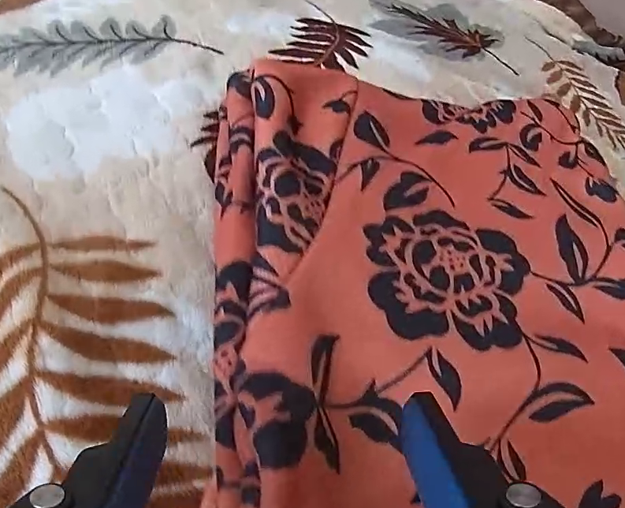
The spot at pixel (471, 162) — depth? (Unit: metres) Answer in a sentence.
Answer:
Looking through the camera, the spot at pixel (471, 162) is about 0.244 metres away.
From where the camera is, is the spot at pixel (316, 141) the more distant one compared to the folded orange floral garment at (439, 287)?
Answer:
Yep.
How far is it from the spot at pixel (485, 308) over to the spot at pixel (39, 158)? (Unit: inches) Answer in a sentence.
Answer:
The estimated distance from the spot at pixel (39, 158) to the spot at pixel (485, 308) is 8.8 inches.
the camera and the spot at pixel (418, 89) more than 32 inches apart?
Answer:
Nope.
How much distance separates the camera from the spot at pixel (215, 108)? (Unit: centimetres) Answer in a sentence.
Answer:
The spot at pixel (215, 108) lies at roughly 27.0 centimetres from the camera.
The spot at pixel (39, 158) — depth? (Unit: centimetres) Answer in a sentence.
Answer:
The distance between the lens and the spot at pixel (39, 158) is 21.5 centimetres.
